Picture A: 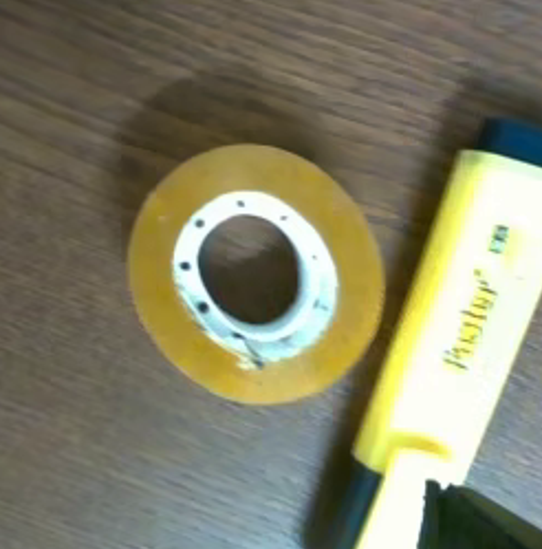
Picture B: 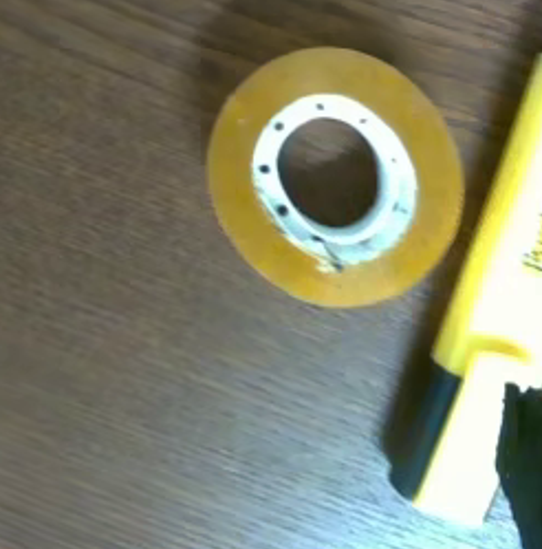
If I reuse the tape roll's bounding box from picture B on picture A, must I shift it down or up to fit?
down
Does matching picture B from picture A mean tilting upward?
no
